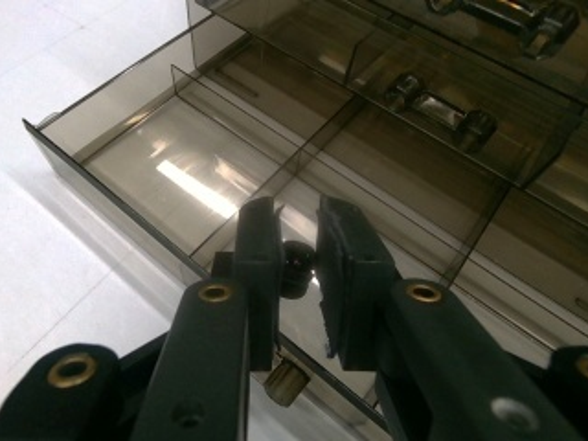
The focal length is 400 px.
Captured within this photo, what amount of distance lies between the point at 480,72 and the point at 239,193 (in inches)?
3.76

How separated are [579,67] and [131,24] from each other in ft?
0.69

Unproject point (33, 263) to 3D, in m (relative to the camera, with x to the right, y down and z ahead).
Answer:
(-0.096, 0.016, 0.140)

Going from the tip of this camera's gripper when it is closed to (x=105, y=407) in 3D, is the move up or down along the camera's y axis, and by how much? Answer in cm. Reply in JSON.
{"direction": "down", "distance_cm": 1.9}

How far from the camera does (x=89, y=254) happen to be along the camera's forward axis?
145mm

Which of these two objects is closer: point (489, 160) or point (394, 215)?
point (489, 160)

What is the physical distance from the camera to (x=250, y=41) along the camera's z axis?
21.1cm

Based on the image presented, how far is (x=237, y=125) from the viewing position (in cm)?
18.5

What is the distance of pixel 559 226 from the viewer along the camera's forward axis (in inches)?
6.97

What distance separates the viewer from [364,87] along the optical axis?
0.15 metres

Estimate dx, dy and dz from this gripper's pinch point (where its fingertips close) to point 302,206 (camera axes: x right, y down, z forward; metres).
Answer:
(0.003, -0.012, 0.054)

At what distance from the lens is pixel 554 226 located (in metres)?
0.18

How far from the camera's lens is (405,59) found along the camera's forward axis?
0.427ft

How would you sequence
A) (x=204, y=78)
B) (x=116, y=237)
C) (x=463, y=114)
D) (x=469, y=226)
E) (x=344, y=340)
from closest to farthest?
(x=344, y=340) < (x=463, y=114) < (x=116, y=237) < (x=469, y=226) < (x=204, y=78)

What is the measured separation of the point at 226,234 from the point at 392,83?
0.08m

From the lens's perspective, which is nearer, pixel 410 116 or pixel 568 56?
pixel 568 56

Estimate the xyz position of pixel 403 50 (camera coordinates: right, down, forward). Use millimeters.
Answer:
(34, -54, 129)

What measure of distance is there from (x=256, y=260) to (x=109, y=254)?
94 millimetres

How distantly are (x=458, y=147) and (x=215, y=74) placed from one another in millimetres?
124

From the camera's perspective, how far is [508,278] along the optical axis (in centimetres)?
16.2

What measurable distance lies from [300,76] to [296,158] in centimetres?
5.8

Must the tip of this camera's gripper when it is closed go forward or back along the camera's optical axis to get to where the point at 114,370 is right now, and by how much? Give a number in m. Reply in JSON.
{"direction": "back", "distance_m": 0.057}

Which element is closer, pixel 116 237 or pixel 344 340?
pixel 344 340

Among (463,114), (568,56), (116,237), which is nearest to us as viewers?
(568,56)

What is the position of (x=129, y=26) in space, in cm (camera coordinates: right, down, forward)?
(-9.2, -10.8, 21.6)

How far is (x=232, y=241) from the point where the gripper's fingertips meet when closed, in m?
0.05

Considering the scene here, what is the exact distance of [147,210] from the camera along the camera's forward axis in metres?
0.16
